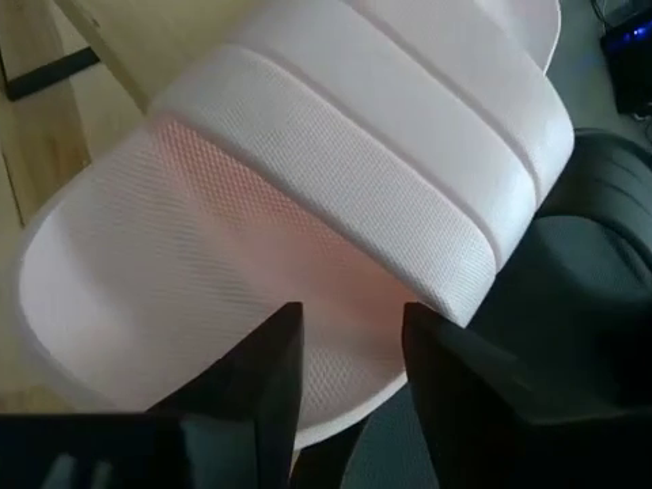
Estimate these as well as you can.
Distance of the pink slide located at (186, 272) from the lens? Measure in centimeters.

11.4cm

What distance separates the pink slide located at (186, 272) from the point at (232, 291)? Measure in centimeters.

1.3cm

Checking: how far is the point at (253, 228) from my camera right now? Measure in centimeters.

11.6cm

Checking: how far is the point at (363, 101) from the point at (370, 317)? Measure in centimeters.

5.7cm

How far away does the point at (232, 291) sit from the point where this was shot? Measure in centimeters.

11.7cm

